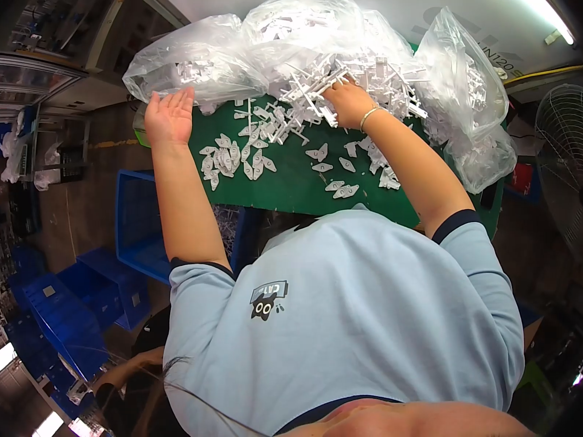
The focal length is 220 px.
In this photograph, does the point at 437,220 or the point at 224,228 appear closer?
the point at 437,220

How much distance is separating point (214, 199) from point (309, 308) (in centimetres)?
50.8

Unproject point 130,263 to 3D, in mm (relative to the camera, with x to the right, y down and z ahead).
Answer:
(-926, 268, 1027)

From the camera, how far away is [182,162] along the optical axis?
31.8 cm

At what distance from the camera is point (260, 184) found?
2.016 feet

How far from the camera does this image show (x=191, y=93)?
33.7 centimetres

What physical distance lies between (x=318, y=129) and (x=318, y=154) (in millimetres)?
70

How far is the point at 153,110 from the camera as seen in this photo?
28.0 centimetres

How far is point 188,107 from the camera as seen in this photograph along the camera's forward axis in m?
0.34

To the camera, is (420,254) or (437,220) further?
(437,220)

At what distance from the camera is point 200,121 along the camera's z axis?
0.59 metres

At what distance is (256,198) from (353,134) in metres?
0.32

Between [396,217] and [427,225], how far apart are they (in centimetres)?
31.6

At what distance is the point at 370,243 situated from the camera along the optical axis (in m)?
0.25

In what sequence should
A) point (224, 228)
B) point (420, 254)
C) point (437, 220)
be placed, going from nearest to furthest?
point (420, 254), point (437, 220), point (224, 228)

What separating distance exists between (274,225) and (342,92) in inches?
41.95

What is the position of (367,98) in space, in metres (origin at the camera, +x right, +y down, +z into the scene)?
(0.148, -0.231, 0.369)

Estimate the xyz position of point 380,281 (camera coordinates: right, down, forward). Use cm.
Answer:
(9.4, 6.6, 21.5)

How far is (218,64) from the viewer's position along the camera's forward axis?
38.2cm

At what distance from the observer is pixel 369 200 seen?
602mm

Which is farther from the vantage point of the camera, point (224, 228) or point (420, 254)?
point (224, 228)

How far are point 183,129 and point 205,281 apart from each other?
0.805 feet

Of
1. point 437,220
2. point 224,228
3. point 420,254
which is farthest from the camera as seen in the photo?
point 224,228
